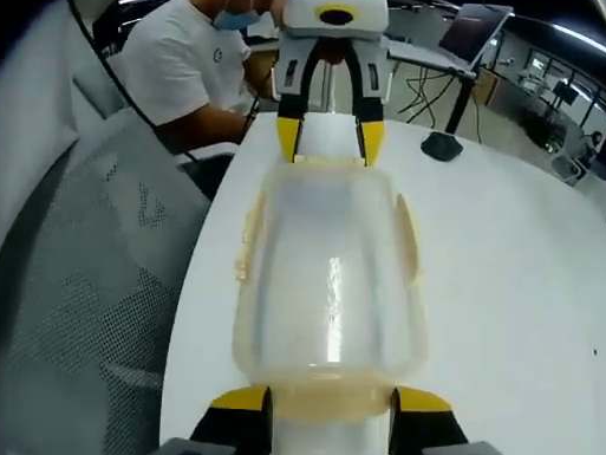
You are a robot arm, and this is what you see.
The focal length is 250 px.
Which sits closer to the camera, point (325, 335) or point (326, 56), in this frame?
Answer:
Point (325, 335).
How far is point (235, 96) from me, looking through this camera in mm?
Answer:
Approximately 676 millimetres.
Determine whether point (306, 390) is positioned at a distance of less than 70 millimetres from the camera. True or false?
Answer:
False.
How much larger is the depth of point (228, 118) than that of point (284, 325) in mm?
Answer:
Approximately 395 millimetres.
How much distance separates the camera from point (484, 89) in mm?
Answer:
Approximately 3275 millimetres.
